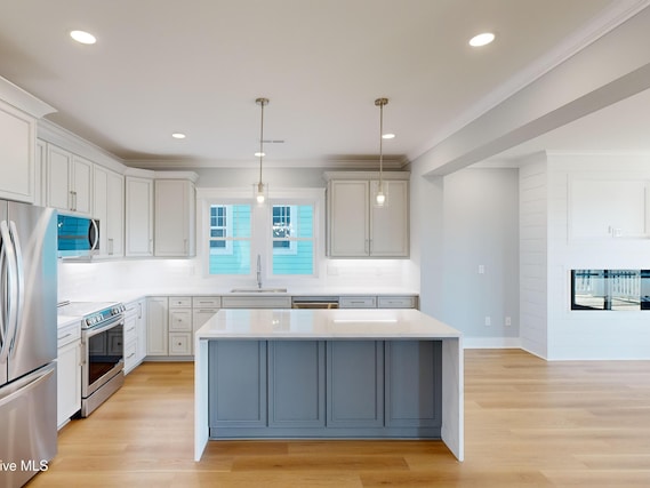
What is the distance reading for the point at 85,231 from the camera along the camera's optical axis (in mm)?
3356

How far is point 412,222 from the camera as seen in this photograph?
4.78 meters

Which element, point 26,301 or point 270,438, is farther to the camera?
point 270,438

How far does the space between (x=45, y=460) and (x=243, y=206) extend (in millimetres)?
3522

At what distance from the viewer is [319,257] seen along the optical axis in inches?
204

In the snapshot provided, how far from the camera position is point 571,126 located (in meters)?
3.78

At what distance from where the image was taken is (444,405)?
2804 millimetres

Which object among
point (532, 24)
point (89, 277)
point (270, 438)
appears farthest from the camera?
point (89, 277)

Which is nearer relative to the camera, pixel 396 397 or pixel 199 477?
pixel 199 477

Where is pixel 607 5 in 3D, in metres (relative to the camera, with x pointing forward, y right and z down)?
(1.80, 1.32, -1.12)

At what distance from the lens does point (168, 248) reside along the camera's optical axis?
4.74 meters

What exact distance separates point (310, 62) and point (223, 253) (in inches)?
134

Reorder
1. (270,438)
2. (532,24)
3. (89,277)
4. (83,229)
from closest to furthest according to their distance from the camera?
(532,24) < (270,438) < (83,229) < (89,277)

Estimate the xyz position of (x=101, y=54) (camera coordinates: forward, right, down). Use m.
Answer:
(2.17, -1.34, -1.13)

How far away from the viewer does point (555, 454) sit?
2.70m

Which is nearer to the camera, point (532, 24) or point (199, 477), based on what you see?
point (532, 24)

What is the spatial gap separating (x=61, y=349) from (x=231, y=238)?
8.77 feet

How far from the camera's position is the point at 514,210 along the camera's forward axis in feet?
17.3

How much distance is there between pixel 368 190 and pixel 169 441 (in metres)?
3.52

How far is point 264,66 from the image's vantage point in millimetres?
2363

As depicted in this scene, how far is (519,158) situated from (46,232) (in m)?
5.24

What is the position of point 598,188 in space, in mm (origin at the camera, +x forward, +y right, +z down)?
(4844, 3437, -706)

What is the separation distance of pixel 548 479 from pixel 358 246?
304 cm
